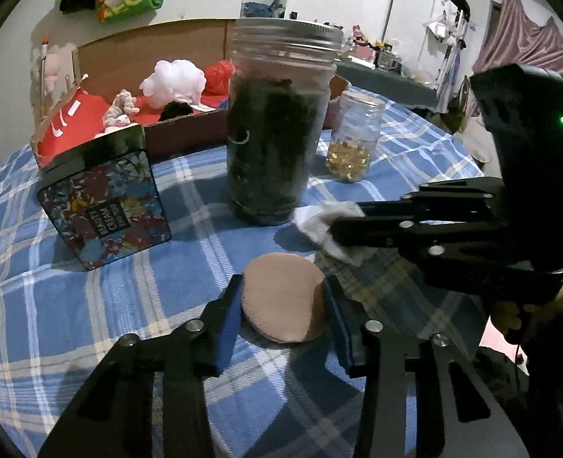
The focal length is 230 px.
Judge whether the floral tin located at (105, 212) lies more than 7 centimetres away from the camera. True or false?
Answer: true
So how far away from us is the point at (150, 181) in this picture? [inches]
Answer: 4.1 inches
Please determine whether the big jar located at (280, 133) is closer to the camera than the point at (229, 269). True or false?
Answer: true
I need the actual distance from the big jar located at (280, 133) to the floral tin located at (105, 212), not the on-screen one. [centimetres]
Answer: 10.2 centimetres
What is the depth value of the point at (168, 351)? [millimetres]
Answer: 61 millimetres
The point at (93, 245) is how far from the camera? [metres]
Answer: 0.102 metres
